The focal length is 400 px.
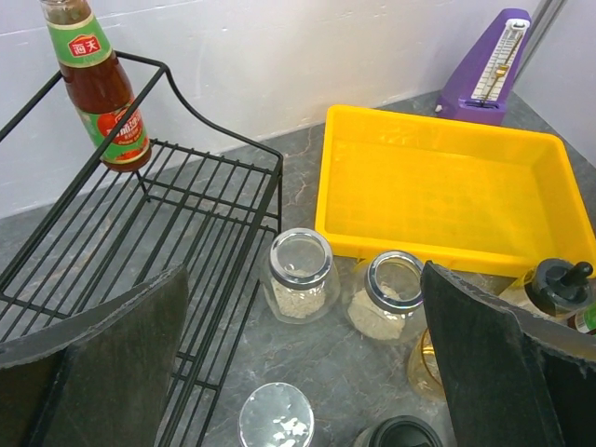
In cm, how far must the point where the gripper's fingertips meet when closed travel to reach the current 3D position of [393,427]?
25.6

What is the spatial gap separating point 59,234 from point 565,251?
2.287ft

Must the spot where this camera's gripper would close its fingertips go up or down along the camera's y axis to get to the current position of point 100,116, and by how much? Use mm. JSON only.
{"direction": "up", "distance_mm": 115}

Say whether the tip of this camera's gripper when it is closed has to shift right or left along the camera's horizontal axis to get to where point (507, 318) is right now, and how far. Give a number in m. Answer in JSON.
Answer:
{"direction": "right", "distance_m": 0.046}

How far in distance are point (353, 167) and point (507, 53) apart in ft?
0.914

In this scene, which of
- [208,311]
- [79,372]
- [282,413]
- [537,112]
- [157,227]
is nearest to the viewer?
[79,372]

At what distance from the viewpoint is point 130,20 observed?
0.435m

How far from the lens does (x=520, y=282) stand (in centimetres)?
45.9

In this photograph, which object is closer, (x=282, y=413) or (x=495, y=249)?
(x=282, y=413)

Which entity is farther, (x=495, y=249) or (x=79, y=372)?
(x=495, y=249)

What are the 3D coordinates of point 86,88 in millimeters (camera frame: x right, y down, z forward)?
(-177, -113, 340)

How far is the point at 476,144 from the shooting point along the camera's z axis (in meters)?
0.639

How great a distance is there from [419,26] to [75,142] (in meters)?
0.526

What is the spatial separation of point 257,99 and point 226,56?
89mm

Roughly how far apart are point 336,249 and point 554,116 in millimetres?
571

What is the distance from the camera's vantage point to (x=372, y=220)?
581 millimetres

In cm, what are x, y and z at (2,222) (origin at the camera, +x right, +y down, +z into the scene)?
(-39.8, -0.2, 54.8)

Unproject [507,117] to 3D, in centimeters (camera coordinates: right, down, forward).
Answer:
(38.7, -19.5, 72.5)

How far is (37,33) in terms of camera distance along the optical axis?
0.406m

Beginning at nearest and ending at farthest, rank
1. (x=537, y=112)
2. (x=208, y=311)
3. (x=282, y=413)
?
(x=282, y=413) < (x=208, y=311) < (x=537, y=112)

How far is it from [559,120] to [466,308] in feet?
2.726

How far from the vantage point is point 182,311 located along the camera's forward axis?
0.468 ft

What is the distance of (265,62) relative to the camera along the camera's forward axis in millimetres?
551

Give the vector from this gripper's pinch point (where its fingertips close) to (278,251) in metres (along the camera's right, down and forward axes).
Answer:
(-0.023, 0.011, 0.282)

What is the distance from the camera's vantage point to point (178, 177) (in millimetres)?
608

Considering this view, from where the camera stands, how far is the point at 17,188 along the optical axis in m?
0.534
